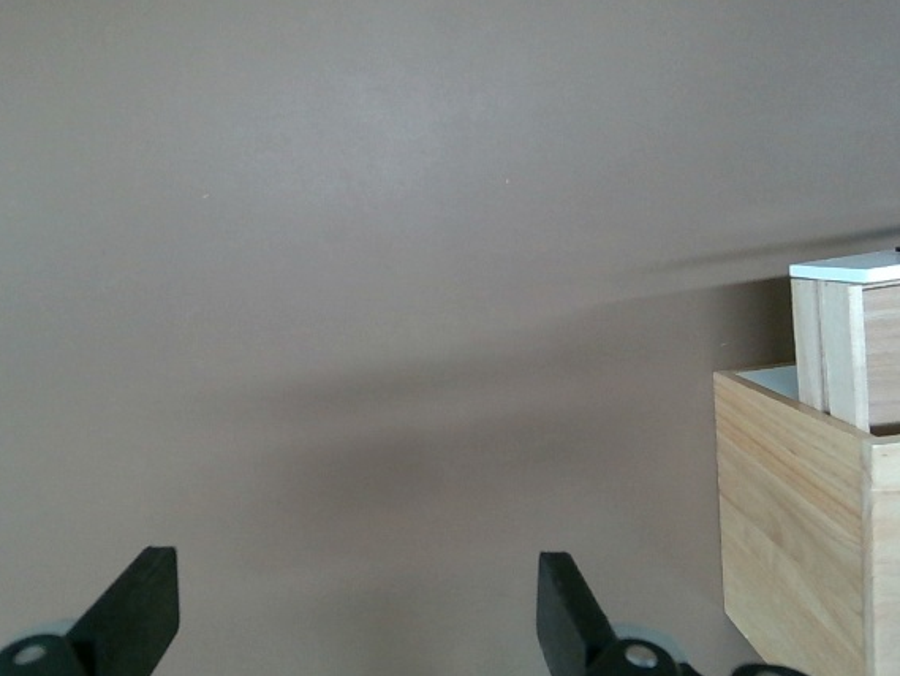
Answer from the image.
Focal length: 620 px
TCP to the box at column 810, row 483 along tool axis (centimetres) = 27.5
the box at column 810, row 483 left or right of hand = right
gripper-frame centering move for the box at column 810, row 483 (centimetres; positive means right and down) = (31.1, 7.3)
